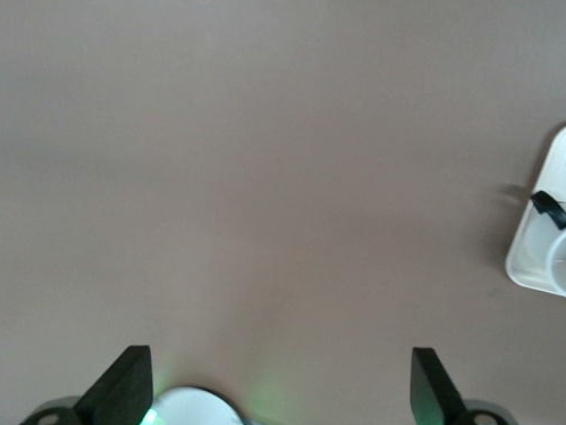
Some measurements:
The spot at pixel (x=373, y=418) and the spot at pixel (x=526, y=132): which of them is farther from the lens? the spot at pixel (x=373, y=418)
If you stretched a string from the spot at pixel (x=526, y=132) straight to the spot at pixel (x=245, y=169), how long would it be? Roughly is fine. about 0.35 m
Estimate the camera's range to the spot at pixel (x=245, y=169). Roughly is fine. about 0.58 m
Less than 1 m between the lens and the spot at pixel (x=241, y=310)? Reply YES or NO. YES
